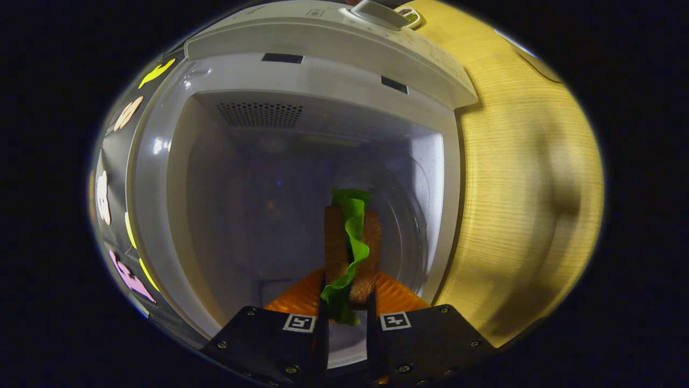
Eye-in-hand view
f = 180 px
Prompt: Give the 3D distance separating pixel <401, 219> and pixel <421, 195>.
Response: roughly 3.5 centimeters

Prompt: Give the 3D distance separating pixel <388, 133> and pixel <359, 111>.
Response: roughly 4.9 centimeters

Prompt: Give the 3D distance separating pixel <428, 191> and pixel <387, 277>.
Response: roughly 9.0 centimeters

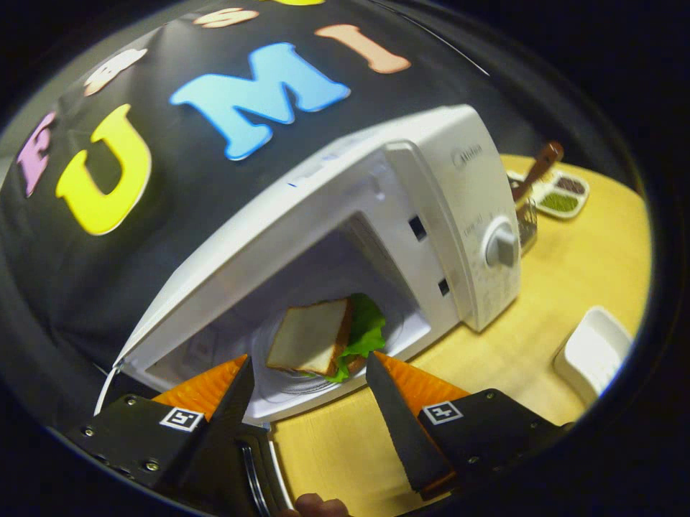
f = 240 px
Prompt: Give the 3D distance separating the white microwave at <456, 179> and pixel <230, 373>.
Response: roughly 18.9 centimeters

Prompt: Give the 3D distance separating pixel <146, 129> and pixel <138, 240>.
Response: roughly 29.5 centimeters

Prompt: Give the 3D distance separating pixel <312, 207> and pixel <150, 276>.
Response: roughly 49.0 centimeters

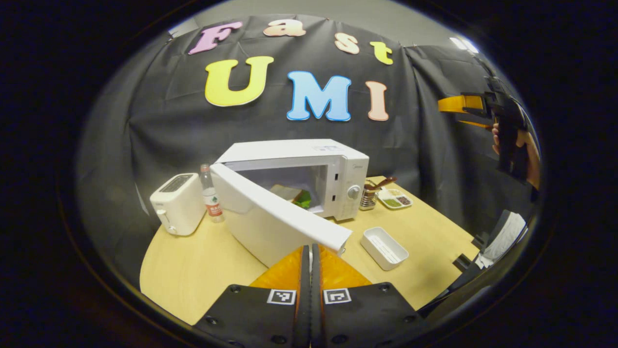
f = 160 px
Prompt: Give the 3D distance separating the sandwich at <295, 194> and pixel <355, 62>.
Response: roughly 94.6 centimeters

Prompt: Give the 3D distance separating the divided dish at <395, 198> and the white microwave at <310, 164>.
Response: roughly 50.9 centimeters

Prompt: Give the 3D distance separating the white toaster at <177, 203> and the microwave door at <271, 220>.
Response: roughly 38.1 centimeters

